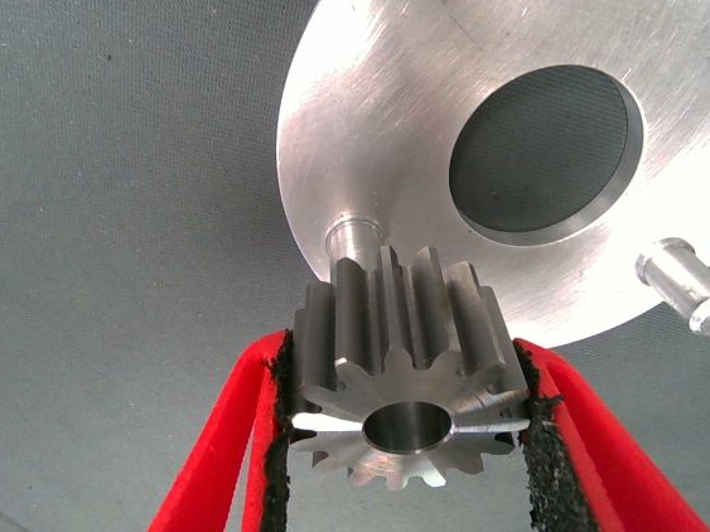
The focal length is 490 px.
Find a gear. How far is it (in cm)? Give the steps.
Pixel: (410, 380)
Edge pixels: (295, 368), (520, 368)
Size in pixels = 520 − 295 = 225 px
True size ≈ 3.6 cm
Distance = focal length × true size ÷ size in pixels = 490 × 3.6 ÷ 225 = 7.8 cm
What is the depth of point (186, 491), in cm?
6.1
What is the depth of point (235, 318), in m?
0.15
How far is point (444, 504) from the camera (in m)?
0.22
